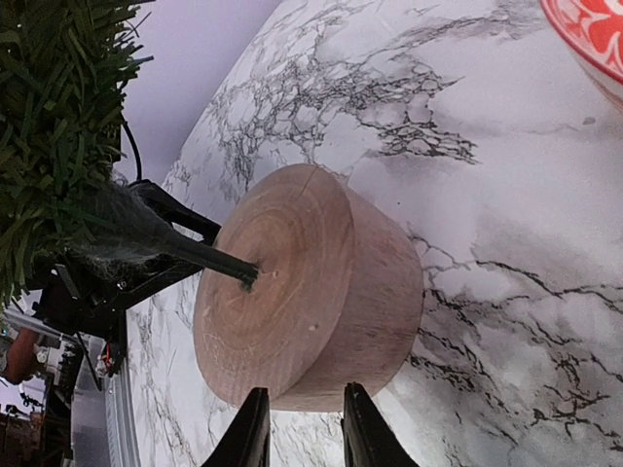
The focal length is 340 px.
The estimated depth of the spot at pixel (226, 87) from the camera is 52.9cm.
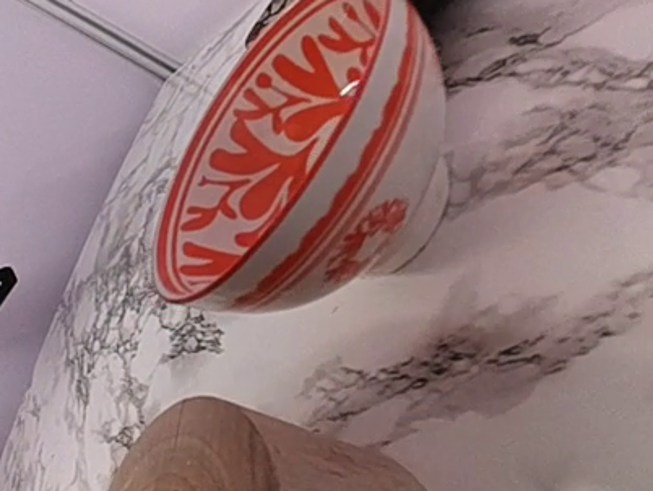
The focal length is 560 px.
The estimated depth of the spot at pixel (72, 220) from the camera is 74.2cm.
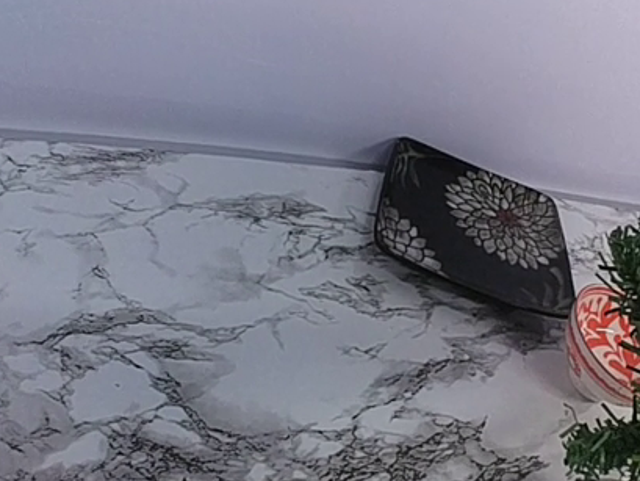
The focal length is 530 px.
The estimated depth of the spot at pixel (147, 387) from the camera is 30.0cm.
